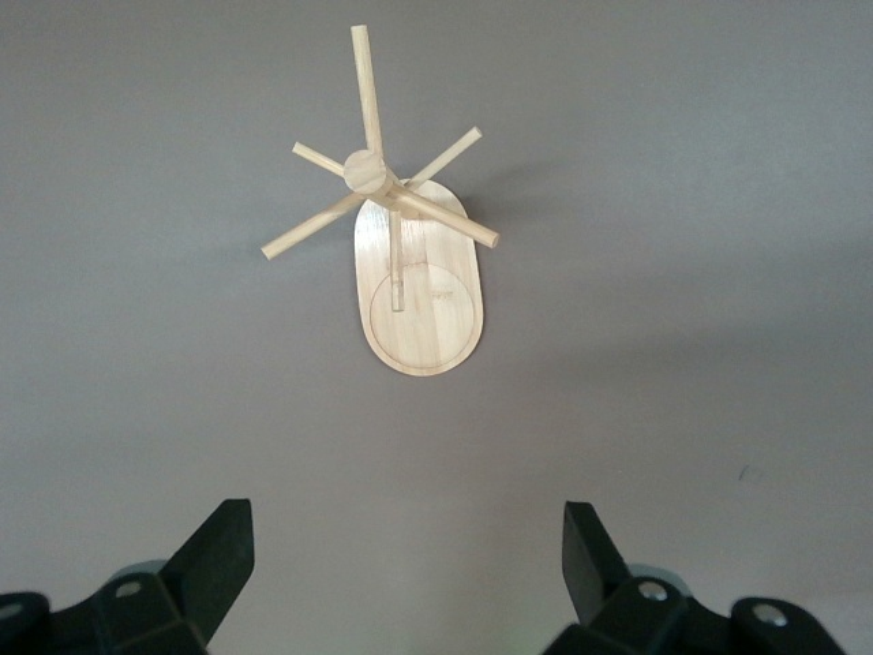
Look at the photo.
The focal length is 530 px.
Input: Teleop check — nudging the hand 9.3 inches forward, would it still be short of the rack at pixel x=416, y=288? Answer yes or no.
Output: yes
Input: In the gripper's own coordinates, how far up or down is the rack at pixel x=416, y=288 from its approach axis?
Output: up by 2.9 inches
